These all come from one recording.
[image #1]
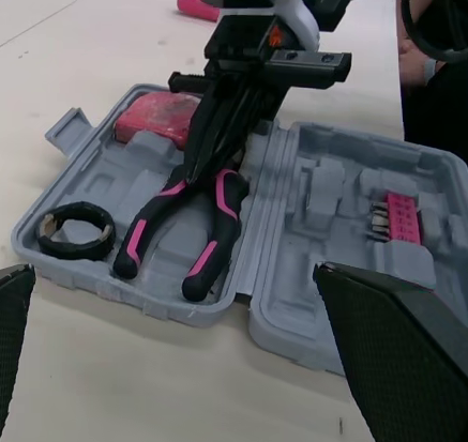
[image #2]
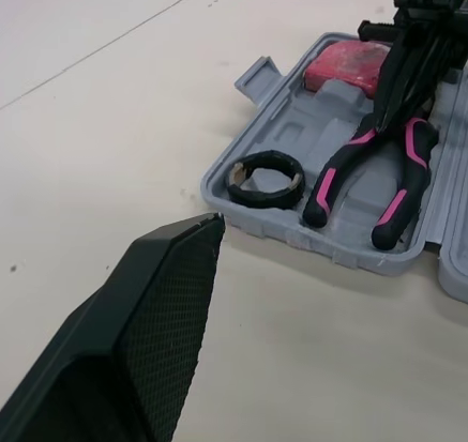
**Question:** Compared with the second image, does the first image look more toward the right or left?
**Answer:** right

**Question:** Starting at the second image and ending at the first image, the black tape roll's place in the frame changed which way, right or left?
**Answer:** left

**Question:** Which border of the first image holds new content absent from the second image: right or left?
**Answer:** right

